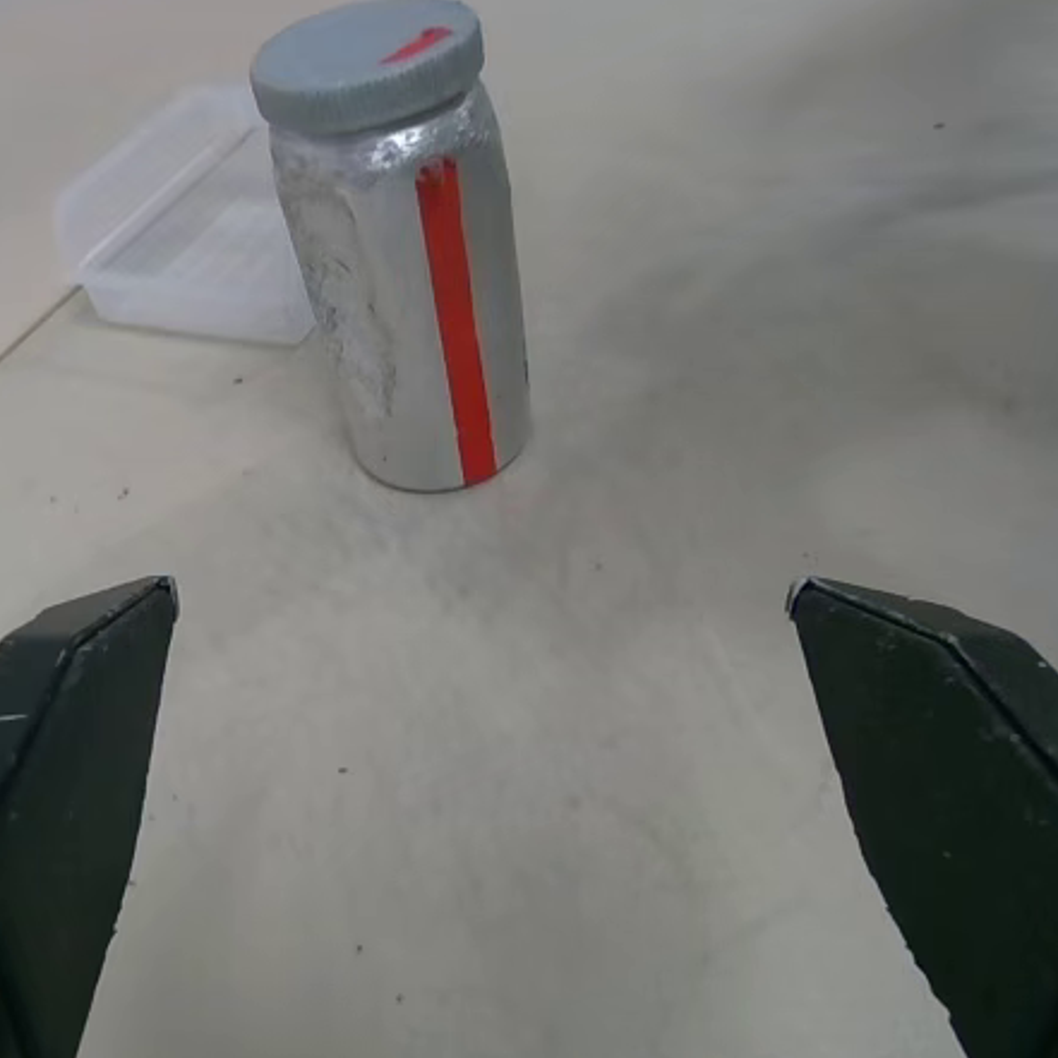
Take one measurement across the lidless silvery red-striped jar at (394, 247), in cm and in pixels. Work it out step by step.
Physical size ≈ 4.7 cm
Opposite edges: (302, 265), (511, 225)
Apparent size = √((511 − 302)² + (265 − 225)²) = 213 px
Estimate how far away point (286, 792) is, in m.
0.20
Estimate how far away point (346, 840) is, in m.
0.19
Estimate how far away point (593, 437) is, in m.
0.26
